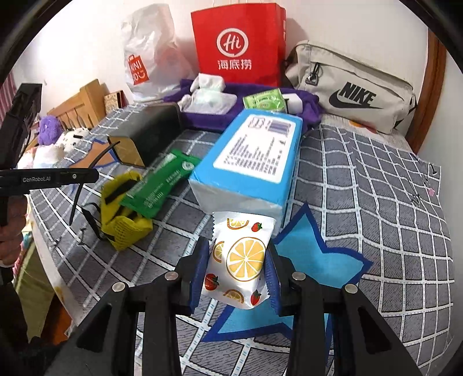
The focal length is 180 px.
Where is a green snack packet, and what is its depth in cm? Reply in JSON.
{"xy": [147, 196], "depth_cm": 19.1}
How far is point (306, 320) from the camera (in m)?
0.050
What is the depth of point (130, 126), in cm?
23.6
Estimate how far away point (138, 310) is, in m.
0.061
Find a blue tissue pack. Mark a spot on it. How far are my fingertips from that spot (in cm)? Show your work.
Where the fingertips would meet: pixel (236, 245), depth ~ 12.9 cm
Blue tissue pack: pixel (245, 174), depth ~ 15.6 cm
Ahead = object depth - fingertip depth = 15.6 - 12.9 = 2.7 cm
Right of the fingertips ~ 0.8 cm
Down from the fingertips ~ -5.6 cm
Total distance = sqrt(ahead**2 + right**2 + down**2) = sqrt(2.7**2 + 0.8**2 + (-5.6)**2) = 6.3 cm
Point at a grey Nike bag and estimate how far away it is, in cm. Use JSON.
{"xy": [357, 92], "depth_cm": 28.5}
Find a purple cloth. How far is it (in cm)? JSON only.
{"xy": [216, 123], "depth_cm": 28.7}
